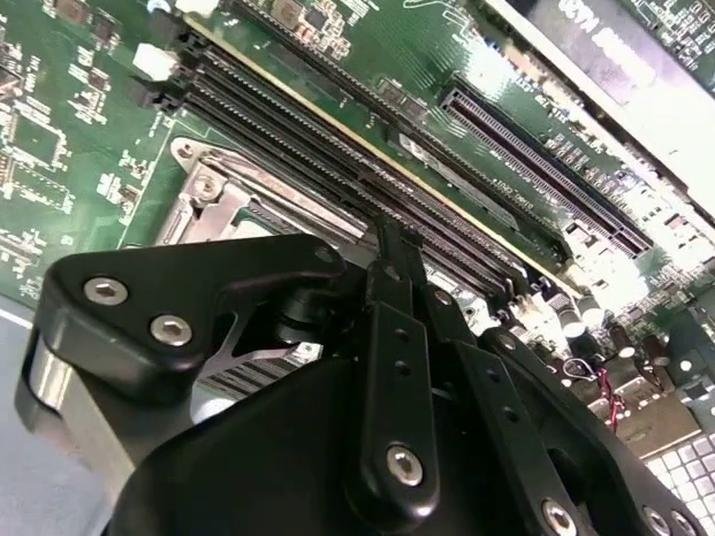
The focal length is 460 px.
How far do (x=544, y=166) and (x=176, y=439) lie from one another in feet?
0.410

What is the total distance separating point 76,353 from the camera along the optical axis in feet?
0.226

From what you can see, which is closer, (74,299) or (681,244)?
(74,299)

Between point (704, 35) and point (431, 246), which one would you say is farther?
point (431, 246)

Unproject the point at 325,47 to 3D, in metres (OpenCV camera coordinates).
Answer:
(-0.009, -0.065, 0.133)

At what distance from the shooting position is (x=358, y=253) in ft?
0.441

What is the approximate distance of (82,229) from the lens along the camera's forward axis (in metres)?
0.180

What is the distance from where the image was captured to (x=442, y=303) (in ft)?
0.425

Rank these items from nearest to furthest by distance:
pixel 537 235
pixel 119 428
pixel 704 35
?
1. pixel 119 428
2. pixel 704 35
3. pixel 537 235

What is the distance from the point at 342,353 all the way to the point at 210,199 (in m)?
0.088

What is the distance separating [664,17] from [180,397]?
0.494 feet

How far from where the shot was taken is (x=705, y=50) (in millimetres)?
126

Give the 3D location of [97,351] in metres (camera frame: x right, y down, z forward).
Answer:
(-0.039, 0.012, 0.067)

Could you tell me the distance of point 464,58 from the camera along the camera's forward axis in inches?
5.20

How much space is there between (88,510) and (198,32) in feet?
0.583

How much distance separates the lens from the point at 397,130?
0.458 ft

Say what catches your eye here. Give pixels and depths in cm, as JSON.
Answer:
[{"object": "socket", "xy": [208, 185], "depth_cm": 15.8}]

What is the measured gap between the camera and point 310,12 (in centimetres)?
12.8
